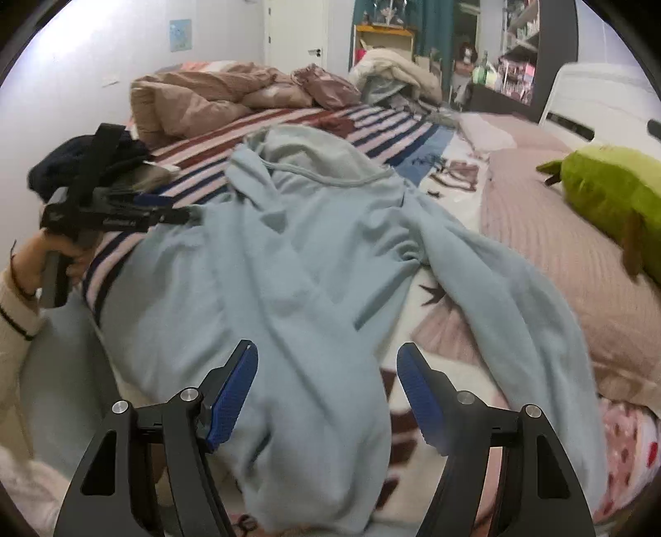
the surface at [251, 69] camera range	91.1 centimetres
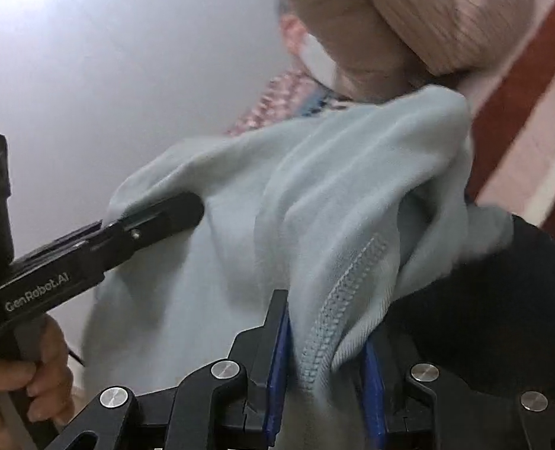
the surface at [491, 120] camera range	36.8 centimetres
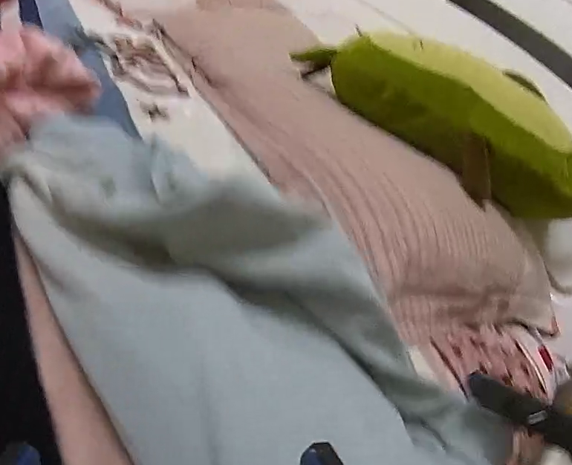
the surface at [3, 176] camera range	21.8 centimetres
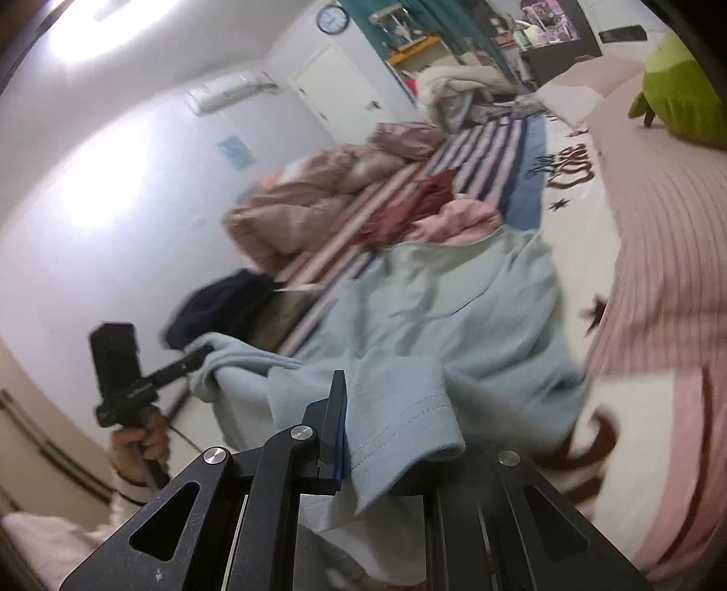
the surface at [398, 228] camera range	43.9 centimetres
